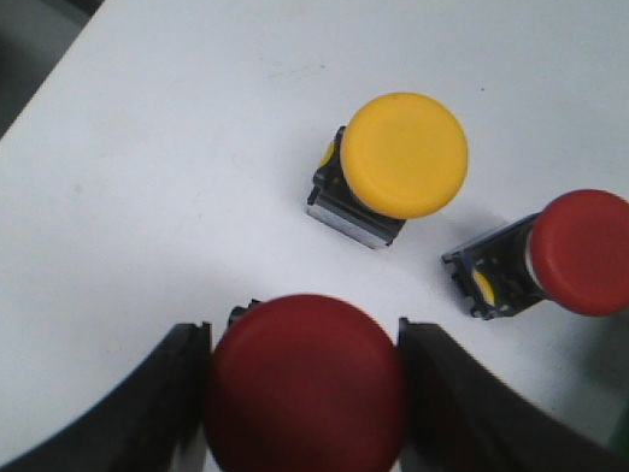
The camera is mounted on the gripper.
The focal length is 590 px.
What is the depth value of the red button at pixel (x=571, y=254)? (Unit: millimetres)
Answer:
177
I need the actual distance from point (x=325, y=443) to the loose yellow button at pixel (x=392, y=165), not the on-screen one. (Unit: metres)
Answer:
0.091
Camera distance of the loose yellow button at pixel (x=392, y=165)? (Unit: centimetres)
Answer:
17.3
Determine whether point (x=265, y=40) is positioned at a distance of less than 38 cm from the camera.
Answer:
Yes.
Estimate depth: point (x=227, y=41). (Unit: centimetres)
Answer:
24.9
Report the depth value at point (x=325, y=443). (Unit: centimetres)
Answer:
10.5
